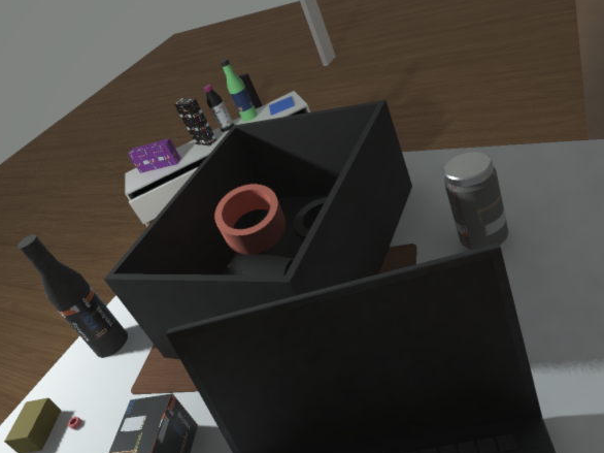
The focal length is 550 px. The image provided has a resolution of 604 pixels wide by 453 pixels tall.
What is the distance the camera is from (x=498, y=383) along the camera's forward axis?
53.9 centimetres

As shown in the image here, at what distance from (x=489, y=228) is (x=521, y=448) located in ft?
0.991

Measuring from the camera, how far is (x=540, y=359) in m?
0.615

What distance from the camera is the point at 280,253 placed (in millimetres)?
941

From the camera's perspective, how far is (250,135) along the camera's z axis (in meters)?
1.006

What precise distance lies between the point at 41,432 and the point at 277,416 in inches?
16.50

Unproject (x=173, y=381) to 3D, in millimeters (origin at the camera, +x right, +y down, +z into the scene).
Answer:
(-186, 224, 796)

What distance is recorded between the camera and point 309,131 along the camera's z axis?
95.1 centimetres

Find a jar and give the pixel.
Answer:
(475, 200)

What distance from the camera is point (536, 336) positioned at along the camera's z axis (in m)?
0.639

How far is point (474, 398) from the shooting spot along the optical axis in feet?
1.805

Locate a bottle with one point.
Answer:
(75, 300)

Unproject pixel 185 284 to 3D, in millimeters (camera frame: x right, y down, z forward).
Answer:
(-145, 71, 682)

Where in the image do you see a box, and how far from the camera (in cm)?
(33, 425), 78.2 cm

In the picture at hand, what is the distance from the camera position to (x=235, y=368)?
0.560 metres

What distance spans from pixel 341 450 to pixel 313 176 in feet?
1.755
